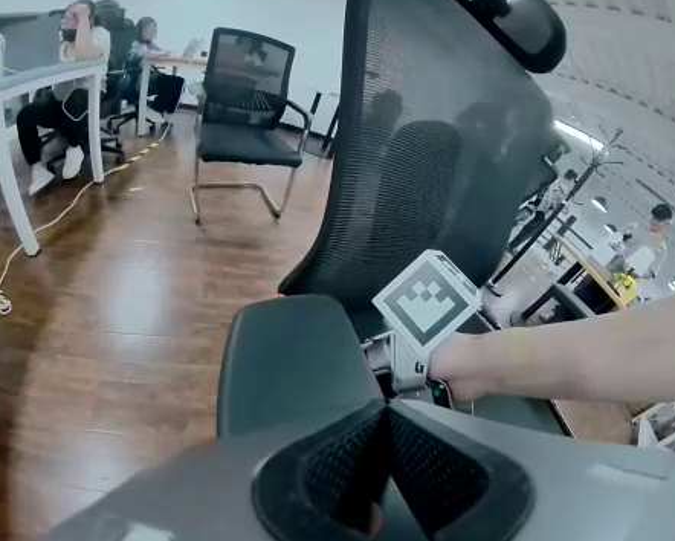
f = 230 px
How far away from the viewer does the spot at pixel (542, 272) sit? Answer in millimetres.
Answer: 2470 millimetres, roughly.
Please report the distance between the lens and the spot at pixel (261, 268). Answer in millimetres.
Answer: 1088 millimetres, roughly.
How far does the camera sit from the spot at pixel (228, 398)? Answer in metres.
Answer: The camera is 0.089 metres from the spot at pixel (228, 398).
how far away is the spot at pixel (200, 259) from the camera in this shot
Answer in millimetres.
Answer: I'd estimate 1015 millimetres.
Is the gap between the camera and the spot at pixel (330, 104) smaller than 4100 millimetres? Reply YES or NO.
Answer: YES.
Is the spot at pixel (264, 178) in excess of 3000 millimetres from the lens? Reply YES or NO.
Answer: NO.
